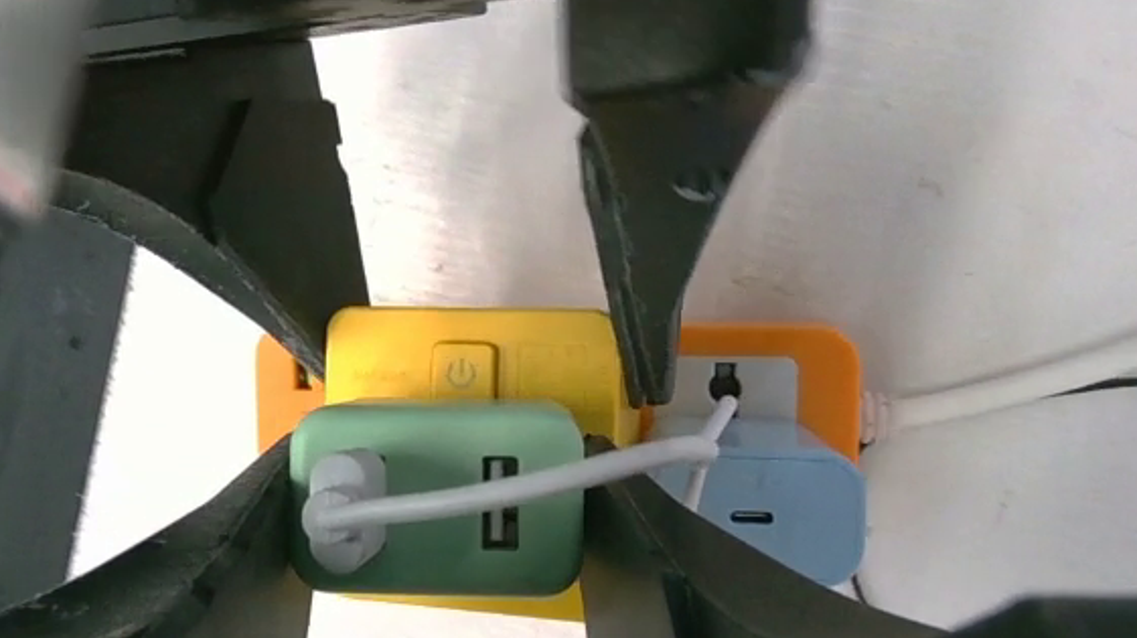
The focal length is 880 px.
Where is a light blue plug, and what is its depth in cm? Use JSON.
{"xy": [785, 489], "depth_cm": 16.9}
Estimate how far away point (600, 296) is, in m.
0.248
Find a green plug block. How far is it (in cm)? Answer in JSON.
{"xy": [463, 442], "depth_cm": 12.2}
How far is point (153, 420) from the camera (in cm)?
29.3
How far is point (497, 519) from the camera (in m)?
0.122
